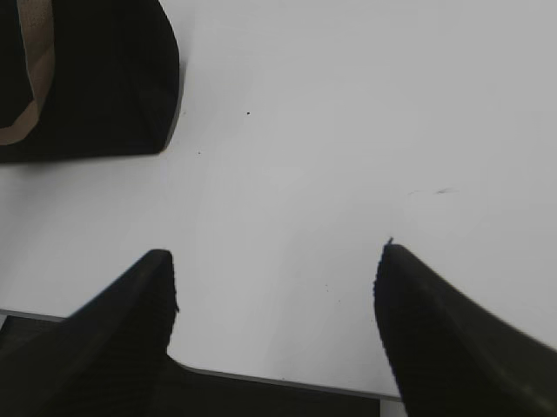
How far from the camera would you say the surface at (445, 152) is? No need to be exact. Don't use digits. forty centimetres
distance camera the surface at (249, 102)
No need to be exact. Don't use digits. forty-six centimetres
What depth would a depth sensor at the camera report for the surface at (93, 335)? No need to be exact. Don't use digits. eight centimetres
Let me know the depth of the surface at (170, 59). No need to be exact. Don't use digits. forty-four centimetres
Tell me how far into the scene the surface at (313, 191) sits, measured from the camera. No need to be exact. Don't use digits. thirty-nine centimetres
Give the depth of the surface at (219, 50) relative to the camera. No need to be exact. Don't use digits. fifty-two centimetres
distance from camera to the surface at (421, 237)? No need to be exact. Don't use digits. thirty-five centimetres
